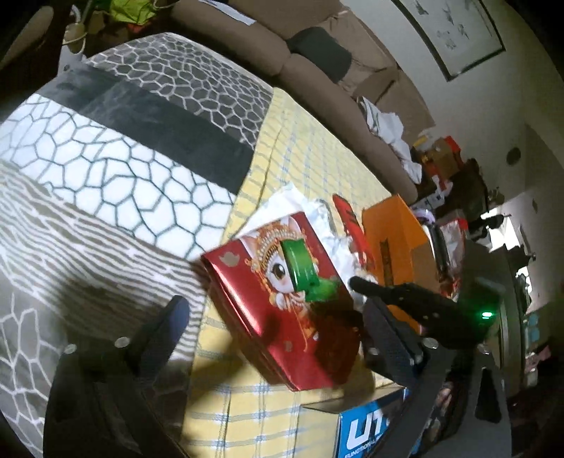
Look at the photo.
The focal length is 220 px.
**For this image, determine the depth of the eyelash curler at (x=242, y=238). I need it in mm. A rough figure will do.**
not found

**Please determine how far apart the spot at pixel (x=350, y=283) and the yellow checked cloth at (x=300, y=148) are. I need it in mm. A rough figure will do.**
270 millimetres

**Find the patterned grey blanket and give the pixel.**
(x=105, y=176)

**Where in the image do you see an orange box, and how far from the camera (in mm)?**
(x=395, y=233), 355 millimetres

